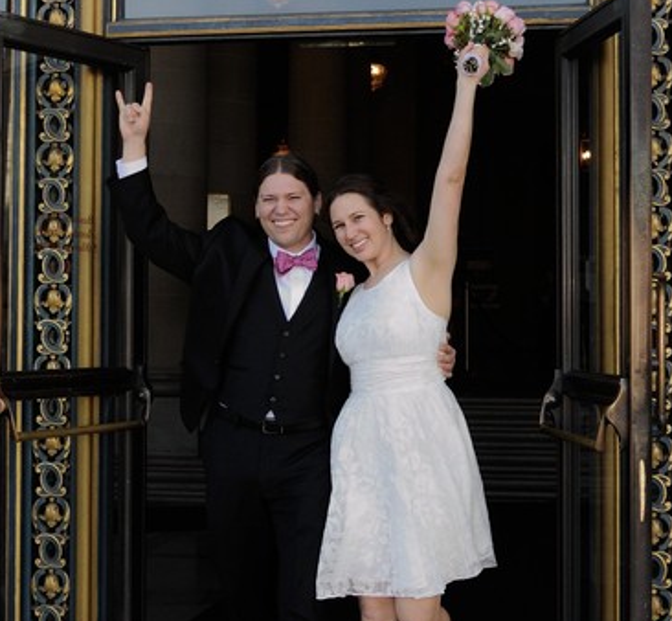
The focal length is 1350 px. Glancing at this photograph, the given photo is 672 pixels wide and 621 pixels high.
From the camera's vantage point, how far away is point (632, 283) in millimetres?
4547

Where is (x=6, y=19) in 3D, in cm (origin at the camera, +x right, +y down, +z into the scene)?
(-119, -105, 485)

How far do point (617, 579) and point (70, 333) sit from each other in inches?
94.4

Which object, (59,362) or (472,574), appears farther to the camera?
(59,362)

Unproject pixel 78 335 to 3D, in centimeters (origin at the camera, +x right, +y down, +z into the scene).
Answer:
(-107, 10, 555)

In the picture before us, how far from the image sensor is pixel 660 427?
5204 mm

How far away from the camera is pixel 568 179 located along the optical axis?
17.7 ft

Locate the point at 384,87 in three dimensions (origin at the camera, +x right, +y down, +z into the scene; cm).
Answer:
(72, -335, 2044)

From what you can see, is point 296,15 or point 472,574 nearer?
point 472,574

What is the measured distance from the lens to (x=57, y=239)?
5584 millimetres

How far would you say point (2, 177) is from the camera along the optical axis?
485 centimetres

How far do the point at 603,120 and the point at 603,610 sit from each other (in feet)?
6.20

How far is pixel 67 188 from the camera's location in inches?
220

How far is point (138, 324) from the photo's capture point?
565cm

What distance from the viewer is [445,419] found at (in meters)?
4.69

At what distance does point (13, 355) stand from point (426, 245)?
195 cm

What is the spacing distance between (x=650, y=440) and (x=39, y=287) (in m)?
2.55

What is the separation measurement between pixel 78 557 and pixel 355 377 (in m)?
1.58

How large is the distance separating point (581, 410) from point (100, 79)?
7.75ft

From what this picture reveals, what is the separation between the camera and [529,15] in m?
5.45
